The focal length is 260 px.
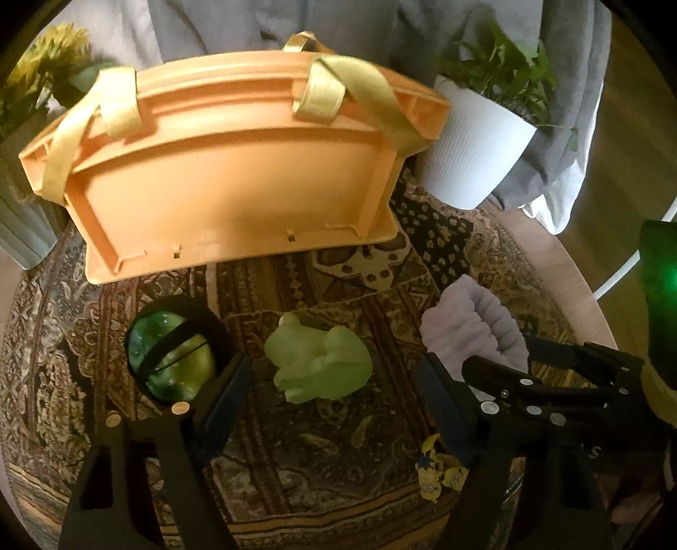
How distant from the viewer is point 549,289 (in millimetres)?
263

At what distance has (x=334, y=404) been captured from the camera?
153 mm

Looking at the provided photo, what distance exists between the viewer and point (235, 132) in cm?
11.6

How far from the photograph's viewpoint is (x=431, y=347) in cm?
17.3

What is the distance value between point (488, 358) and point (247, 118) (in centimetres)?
19.1

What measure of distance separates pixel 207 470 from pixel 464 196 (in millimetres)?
380

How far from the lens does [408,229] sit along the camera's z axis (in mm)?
261

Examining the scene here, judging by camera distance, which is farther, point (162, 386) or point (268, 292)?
point (268, 292)

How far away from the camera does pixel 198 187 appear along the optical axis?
0.465 feet

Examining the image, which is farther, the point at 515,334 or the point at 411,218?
the point at 411,218

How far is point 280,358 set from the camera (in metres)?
0.134

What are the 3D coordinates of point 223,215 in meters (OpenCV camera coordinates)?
(-0.081, -0.052, 0.170)

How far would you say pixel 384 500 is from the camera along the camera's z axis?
120 mm

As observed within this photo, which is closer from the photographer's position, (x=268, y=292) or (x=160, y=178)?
(x=160, y=178)

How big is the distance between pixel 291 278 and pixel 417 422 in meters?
0.142

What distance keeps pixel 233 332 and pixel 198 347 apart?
0.059 meters

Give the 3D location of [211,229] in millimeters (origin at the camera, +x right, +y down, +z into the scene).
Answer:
(-94, -43, 178)

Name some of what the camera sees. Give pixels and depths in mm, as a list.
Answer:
- green frog toy (317, 364): 122 mm
- orange crate (237, 178): 147 mm
